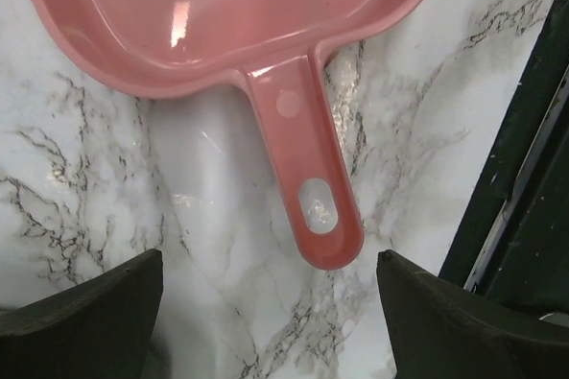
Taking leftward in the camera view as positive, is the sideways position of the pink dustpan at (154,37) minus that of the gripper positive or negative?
positive
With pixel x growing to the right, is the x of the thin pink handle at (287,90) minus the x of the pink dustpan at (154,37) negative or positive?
positive
